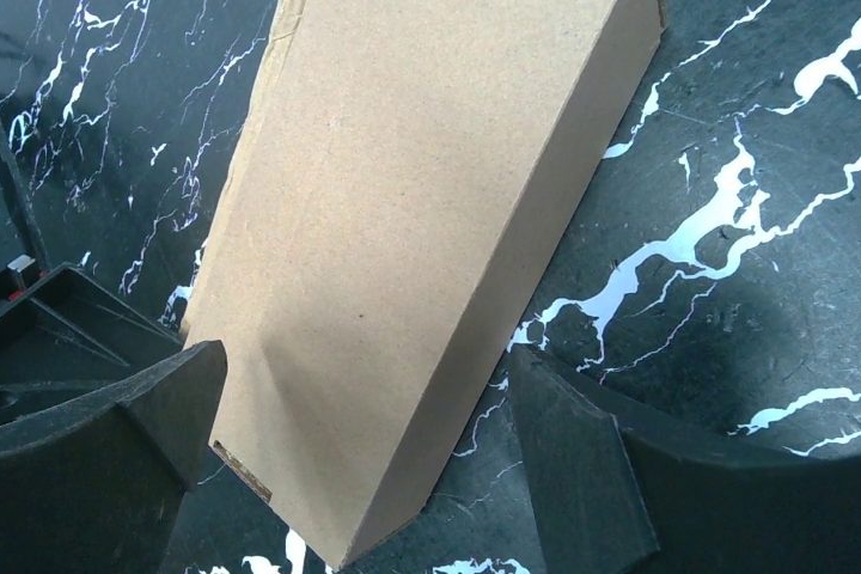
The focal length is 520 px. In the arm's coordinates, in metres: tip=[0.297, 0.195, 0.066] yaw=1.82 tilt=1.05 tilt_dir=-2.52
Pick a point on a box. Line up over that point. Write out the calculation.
Box: at (439, 107)
Where the gripper would land: (362, 353)
Offset right in the image ≈ 0.028 m
Offset up in the image ≈ 0.063 m
Image right, in the arm's axes = (cos(yaw), sin(yaw)) = (cos(1.82), sin(1.82)) = (-0.247, 0.969)
Image up, in the arm's axes = (-sin(yaw), cos(yaw)) = (-0.969, -0.247)
Move = offset right × image right + offset up × image up = 0.028 × (-0.247, 0.969) + 0.063 × (-0.969, -0.247) = (-0.068, 0.012) m
New position = tip + move = (0.297, 0.195) + (-0.068, 0.012) = (0.229, 0.207) m
Distance to move = √((-0.068)² + 0.012²) = 0.069 m
Lined up to begin with (within 0.02 m)? 0.069 ≥ 0.02, so no
